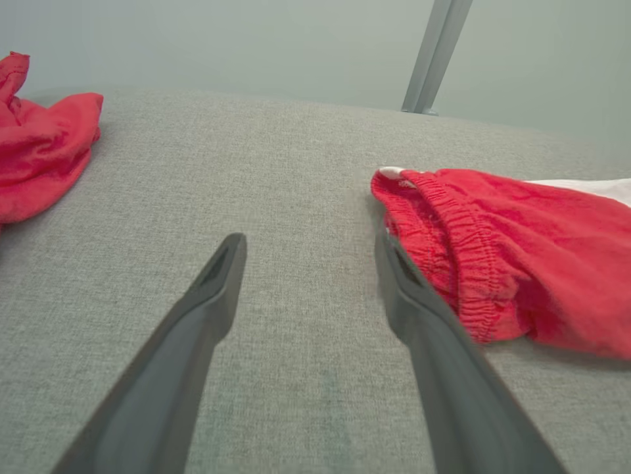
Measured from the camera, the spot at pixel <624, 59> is 616 mm away.
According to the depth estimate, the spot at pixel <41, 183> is 197 mm from the camera.
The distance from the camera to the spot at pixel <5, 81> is 254 mm.
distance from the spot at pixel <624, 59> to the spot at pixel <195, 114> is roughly 828 mm
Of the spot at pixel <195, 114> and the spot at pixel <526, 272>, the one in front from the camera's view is the spot at pixel <526, 272>.
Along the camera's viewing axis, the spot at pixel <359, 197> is 240 mm out.
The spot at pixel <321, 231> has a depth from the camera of 212 mm.
